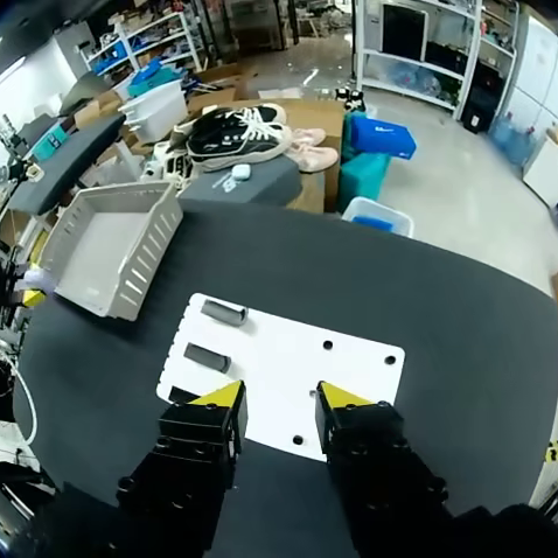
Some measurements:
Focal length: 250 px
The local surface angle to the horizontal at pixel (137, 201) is 84°.
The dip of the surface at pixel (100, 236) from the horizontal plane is 1°.
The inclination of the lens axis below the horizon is 63°.
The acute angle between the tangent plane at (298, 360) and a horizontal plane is 0°.
